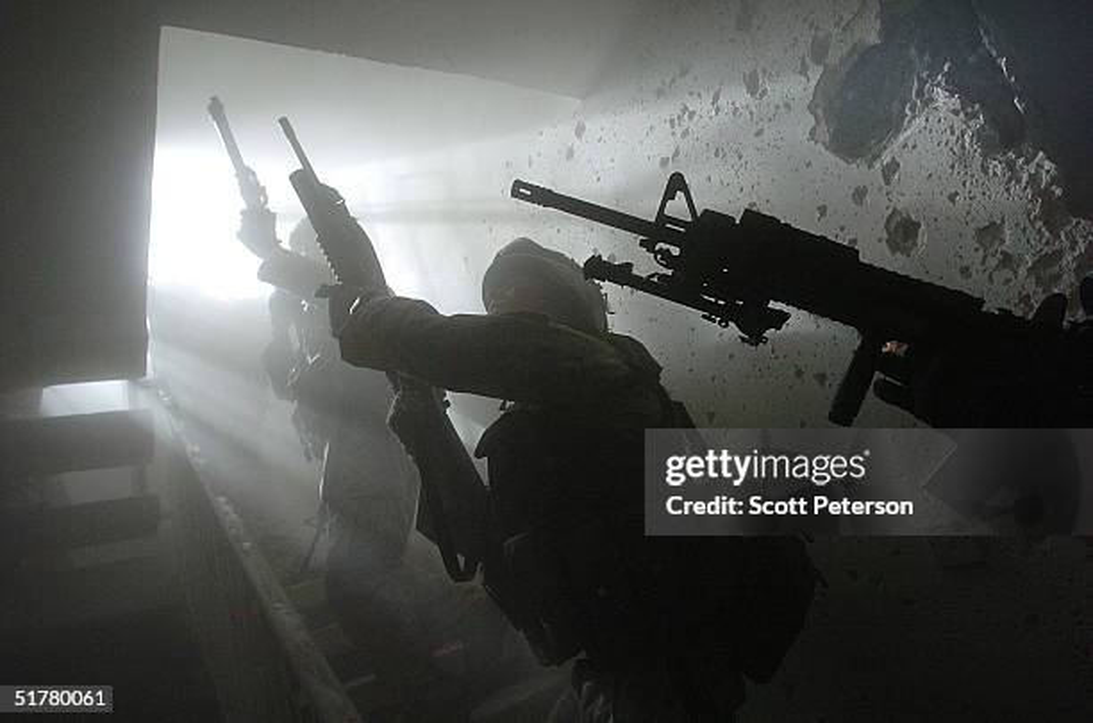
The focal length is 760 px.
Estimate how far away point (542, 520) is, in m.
1.156
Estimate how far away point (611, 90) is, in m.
1.903
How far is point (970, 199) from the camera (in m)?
1.115
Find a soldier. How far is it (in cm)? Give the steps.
Pixel: (358, 473)
Opposite edges: (258, 209), (429, 663)
Size in pixels = √((429 - 258)² + (663 - 209)²) = 485 px
Actual size ≈ 140.0 cm
Distance = focal length × actual size / size in pixels = 760 × 140.0 / 485 = 219.4 cm
